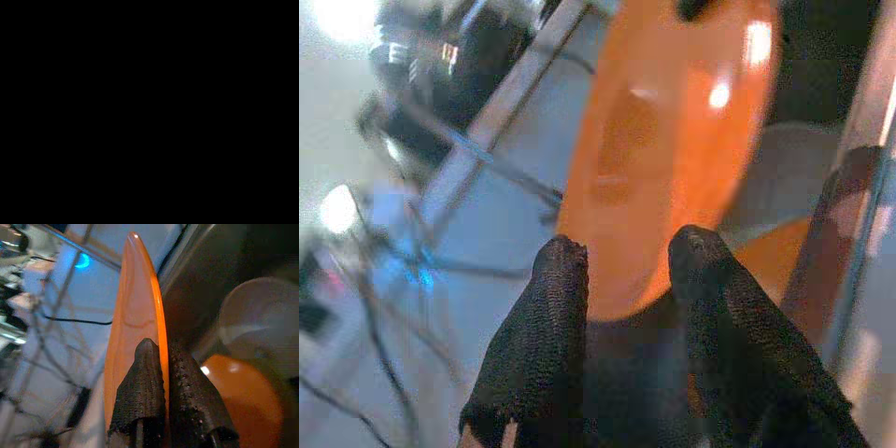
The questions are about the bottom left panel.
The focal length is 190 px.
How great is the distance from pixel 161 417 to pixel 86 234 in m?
0.454

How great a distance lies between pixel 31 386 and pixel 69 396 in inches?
4.84

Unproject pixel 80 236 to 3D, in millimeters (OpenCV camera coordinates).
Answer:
(-150, -211, 408)

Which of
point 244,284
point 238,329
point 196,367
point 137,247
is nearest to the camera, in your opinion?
point 196,367

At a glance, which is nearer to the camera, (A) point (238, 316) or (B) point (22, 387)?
(A) point (238, 316)

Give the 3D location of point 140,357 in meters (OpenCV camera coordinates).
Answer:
(-0.004, 0.010, 0.077)

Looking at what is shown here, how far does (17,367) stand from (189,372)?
64.1cm

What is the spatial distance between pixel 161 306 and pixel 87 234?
16.35 inches

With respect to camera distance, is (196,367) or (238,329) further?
(238,329)

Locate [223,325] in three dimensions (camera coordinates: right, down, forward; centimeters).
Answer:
(14.7, -1.4, 36.5)

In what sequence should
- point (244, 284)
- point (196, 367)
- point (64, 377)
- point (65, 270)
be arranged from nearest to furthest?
point (196, 367), point (244, 284), point (65, 270), point (64, 377)

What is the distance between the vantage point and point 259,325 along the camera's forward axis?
1.069ft

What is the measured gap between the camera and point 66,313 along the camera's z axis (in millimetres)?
503

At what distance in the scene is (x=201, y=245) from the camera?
1.224ft

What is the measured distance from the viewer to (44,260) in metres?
0.463

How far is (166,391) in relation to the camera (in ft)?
0.231

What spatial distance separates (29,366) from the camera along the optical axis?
0.558 m

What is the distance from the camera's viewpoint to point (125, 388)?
6.6 cm

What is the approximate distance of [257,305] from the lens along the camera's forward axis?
0.311m

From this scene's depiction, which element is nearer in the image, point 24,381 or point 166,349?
point 166,349

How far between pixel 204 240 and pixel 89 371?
1.621ft

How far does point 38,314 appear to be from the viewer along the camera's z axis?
48.8 centimetres

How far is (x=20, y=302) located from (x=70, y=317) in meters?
0.134
